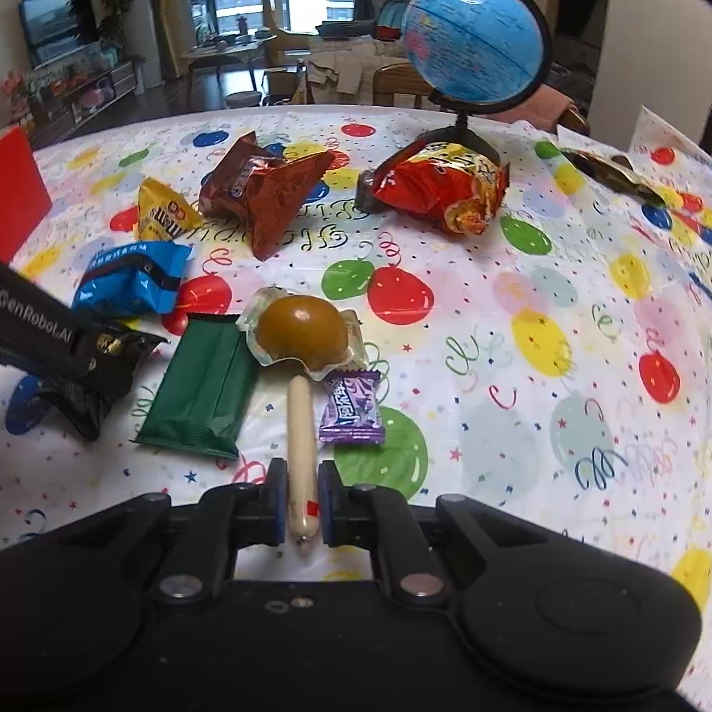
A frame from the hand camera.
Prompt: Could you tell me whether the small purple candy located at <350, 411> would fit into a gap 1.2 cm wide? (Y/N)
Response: N.

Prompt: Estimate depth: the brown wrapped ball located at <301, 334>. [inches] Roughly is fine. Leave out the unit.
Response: 8

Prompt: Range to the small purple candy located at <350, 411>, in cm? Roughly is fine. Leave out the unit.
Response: 18

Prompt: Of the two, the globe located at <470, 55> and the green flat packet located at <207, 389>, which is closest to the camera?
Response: green flat packet

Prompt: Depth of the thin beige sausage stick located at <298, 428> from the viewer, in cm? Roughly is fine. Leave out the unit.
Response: 17

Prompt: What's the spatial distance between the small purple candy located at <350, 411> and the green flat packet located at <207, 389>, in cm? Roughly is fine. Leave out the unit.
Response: 7

